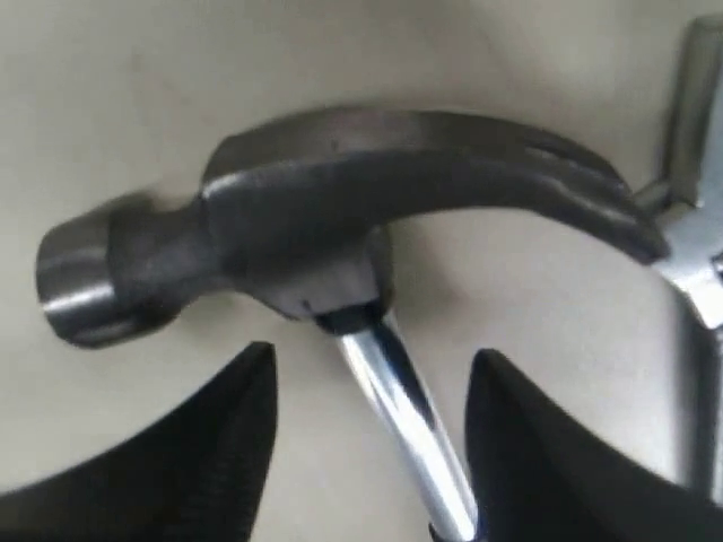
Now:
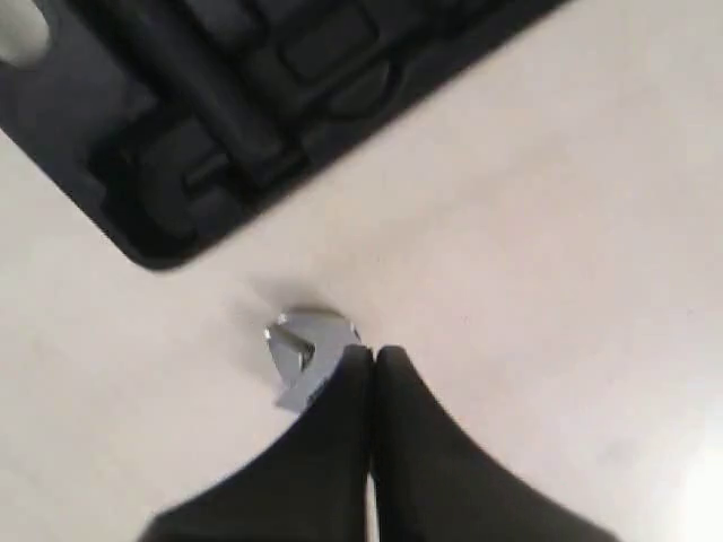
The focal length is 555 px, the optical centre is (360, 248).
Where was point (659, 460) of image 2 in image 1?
out of view
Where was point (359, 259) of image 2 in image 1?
out of view
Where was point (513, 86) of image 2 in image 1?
out of view
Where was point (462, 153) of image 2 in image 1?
out of view
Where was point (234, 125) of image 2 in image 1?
out of view
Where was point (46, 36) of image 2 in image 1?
out of view
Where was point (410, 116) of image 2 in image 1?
out of view
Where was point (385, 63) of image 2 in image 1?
out of view
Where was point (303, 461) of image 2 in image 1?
on the gripper
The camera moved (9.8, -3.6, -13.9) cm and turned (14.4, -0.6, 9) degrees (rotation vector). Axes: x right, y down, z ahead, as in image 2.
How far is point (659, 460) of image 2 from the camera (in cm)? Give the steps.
In image 1: out of view, so can't triangulate
Estimated depth ≈ 29.3 cm
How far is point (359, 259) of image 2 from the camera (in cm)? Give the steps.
In image 1: out of view, so can't triangulate
Estimated depth ≈ 22.9 cm
